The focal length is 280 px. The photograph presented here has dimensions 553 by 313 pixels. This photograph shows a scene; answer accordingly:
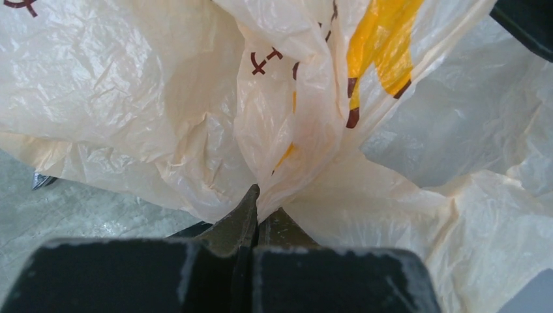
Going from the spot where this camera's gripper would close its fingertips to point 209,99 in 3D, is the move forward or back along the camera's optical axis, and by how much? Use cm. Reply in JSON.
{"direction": "forward", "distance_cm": 3.1}

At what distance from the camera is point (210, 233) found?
85 mm

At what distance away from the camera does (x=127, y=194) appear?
176 mm

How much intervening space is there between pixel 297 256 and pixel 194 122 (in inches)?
6.25

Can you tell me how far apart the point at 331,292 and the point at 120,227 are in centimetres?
18.4

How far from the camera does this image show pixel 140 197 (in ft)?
0.576

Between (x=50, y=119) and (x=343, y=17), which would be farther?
(x=50, y=119)

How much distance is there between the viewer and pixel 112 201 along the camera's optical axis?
17.4 cm

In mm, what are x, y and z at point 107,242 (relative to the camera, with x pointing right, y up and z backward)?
(-21, -10, -34)

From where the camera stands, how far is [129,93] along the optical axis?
15.9cm

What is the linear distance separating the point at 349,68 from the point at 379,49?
14 millimetres

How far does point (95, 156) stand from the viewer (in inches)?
6.66

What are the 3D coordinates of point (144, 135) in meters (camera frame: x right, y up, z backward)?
(-0.077, 0.013, -0.164)

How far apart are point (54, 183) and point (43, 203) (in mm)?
14

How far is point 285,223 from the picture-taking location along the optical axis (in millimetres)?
92

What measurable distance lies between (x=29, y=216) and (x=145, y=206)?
62 millimetres

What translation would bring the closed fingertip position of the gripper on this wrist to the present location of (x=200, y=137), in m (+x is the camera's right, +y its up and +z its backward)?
(-0.042, 0.031, -0.031)

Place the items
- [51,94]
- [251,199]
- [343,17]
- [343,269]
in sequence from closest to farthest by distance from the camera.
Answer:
[343,269]
[343,17]
[251,199]
[51,94]

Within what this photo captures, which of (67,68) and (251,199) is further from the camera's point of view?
(67,68)

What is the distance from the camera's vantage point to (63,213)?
166 millimetres

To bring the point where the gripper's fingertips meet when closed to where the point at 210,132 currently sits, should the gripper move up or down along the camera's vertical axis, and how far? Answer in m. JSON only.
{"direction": "up", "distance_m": 0.034}

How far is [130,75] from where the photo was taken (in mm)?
159

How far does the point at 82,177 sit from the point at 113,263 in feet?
0.539

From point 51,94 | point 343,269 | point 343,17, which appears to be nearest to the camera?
point 343,269

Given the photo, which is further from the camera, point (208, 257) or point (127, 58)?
point (127, 58)

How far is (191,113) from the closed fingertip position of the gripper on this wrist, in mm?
71

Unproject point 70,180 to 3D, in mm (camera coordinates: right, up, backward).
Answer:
(-120, -13, -163)
